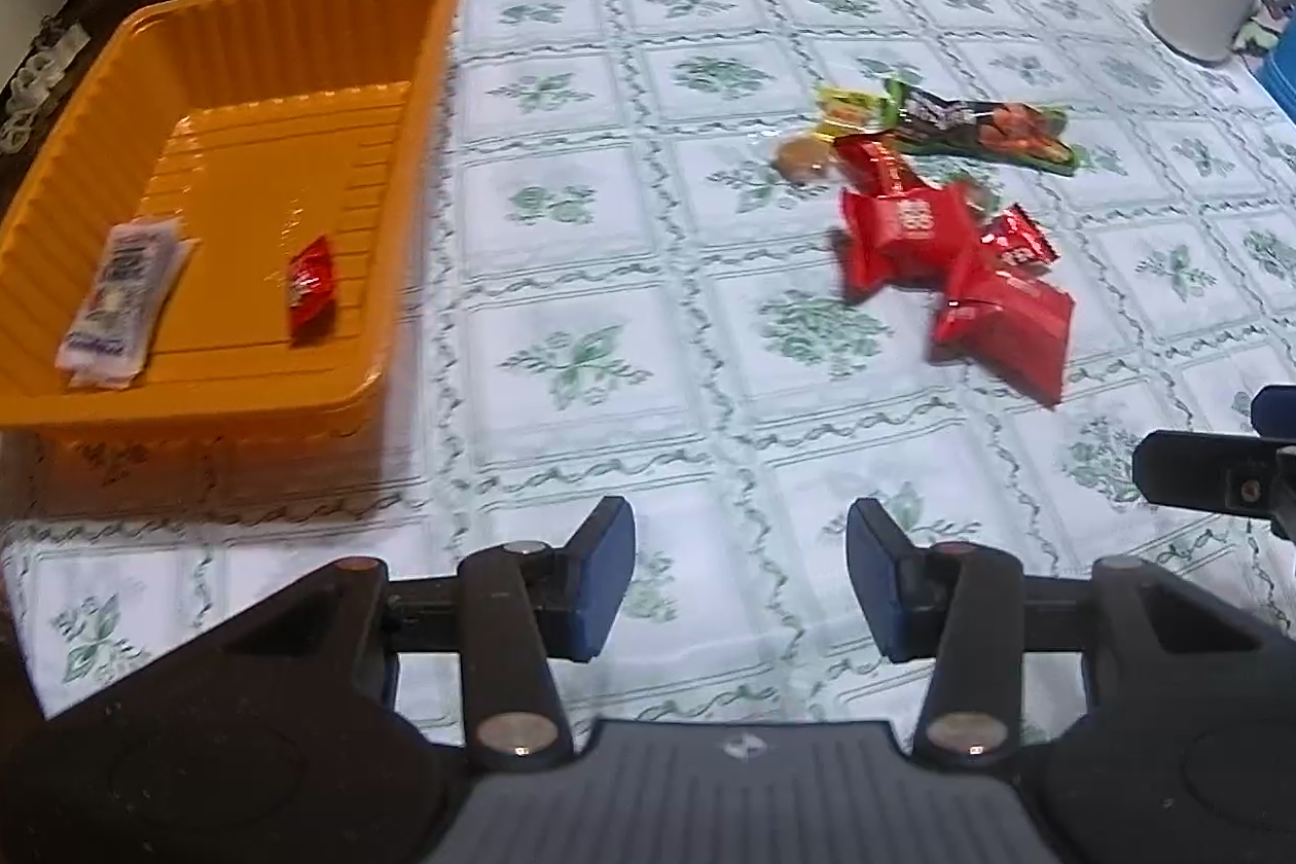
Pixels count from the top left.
Considering only width, is the red wrapper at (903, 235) narrow enough to pass between fingers opened to 0.02 metres?
Answer:
No.
Quick one: in the image, is the pale snack packet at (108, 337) down or up from the orange tray at (268, 114)?
Answer:
Down.
Which direction, right or left, would a robot push the red candy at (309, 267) to get it to the red wrapper?
Answer:
Right.
As the image shows it, is the pale snack packet left or right of the red wrapper?
Answer:
Left.
In the photo, is the orange tray at (268, 114) right or left of the red wrapper?
Answer:
Left.
Would you say the orange tray at (268, 114) is closer to the viewer than the pale snack packet, or farther from the viewer?
Answer:
Farther.
Direction in the image for moving the orange tray at (268, 114) to the red candy? Answer up or down.
Answer:
Down.
